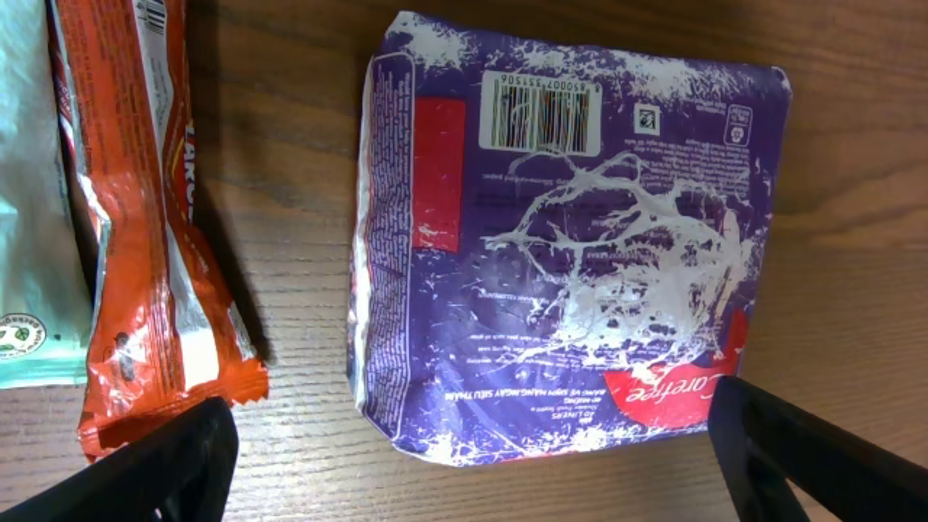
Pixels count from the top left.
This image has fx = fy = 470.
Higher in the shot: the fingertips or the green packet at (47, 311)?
the green packet at (47, 311)
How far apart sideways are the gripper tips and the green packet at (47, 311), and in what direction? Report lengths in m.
left by 0.104 metres
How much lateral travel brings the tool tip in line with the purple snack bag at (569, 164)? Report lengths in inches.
right by 1.1 inches
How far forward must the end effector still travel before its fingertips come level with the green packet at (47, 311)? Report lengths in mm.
roughly 29 millimetres
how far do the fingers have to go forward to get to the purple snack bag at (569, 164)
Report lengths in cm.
roughly 4.8 centimetres
